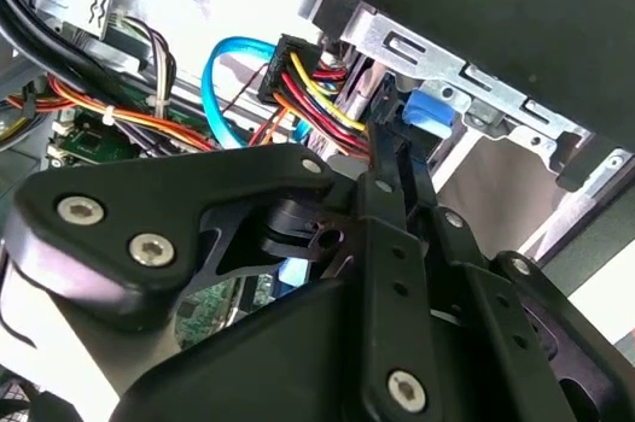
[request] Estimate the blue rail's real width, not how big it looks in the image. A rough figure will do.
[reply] 1cm
